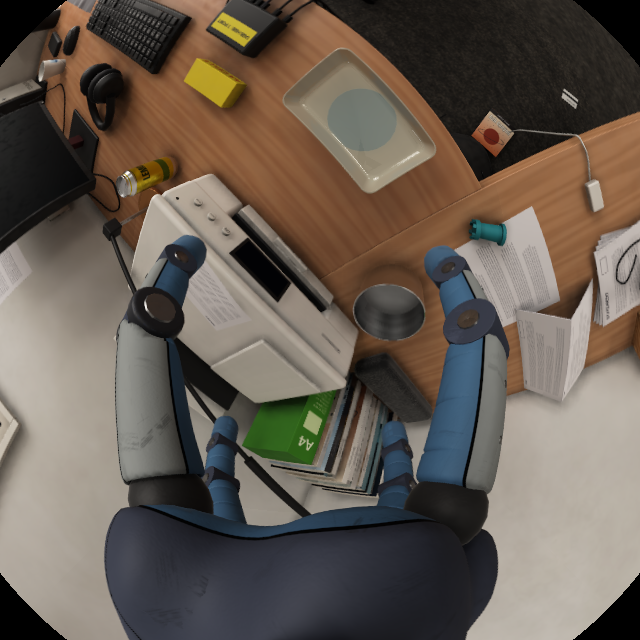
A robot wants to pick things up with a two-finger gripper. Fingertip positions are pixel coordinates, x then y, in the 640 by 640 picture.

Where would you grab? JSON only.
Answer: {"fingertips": [[204, 100], [234, 64]]}

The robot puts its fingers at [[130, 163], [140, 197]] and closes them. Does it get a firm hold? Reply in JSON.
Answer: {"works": true}

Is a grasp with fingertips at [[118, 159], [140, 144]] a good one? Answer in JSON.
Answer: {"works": false, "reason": "misses"}

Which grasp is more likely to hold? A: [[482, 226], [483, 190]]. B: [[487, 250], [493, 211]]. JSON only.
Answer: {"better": "B", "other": "finger_hits_object"}

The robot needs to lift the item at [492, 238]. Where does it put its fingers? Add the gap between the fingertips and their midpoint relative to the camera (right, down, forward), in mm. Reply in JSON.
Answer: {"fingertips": [[483, 242], [487, 215]], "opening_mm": 46, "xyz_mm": [255, -140, 301]}

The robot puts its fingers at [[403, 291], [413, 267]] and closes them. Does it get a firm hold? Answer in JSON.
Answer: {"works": true}

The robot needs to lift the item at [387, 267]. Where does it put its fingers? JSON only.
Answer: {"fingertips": [[393, 288], [401, 262]]}

